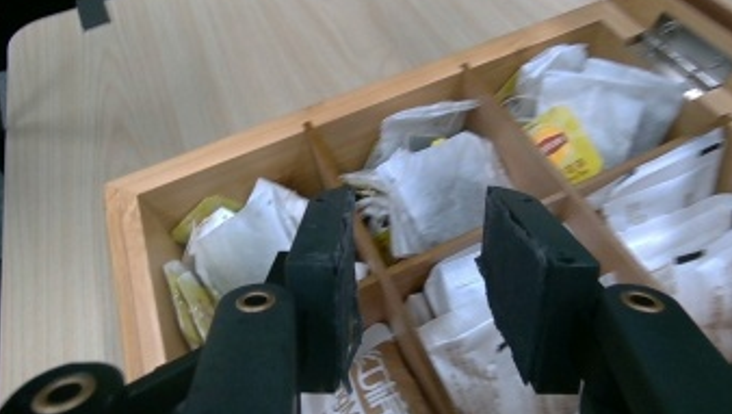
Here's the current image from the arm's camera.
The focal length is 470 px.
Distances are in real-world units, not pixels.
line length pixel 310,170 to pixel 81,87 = 22 centimetres
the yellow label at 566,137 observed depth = 18 centimetres
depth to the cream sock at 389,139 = no cream sock in view
